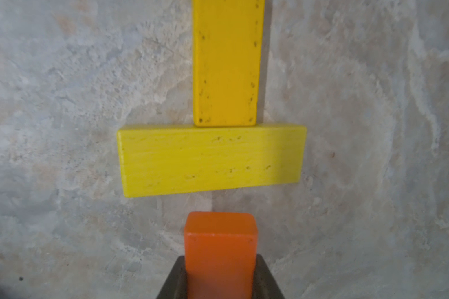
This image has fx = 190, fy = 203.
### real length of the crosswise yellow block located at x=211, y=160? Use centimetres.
around 9.1cm

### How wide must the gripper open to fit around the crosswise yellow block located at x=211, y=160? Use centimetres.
around 2.9cm

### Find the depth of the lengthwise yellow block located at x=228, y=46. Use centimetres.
around 8.5cm

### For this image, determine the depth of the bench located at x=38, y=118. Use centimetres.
around 8.6cm

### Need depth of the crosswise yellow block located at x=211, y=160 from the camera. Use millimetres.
around 94mm

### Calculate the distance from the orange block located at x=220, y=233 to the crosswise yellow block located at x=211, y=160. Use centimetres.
around 3.1cm

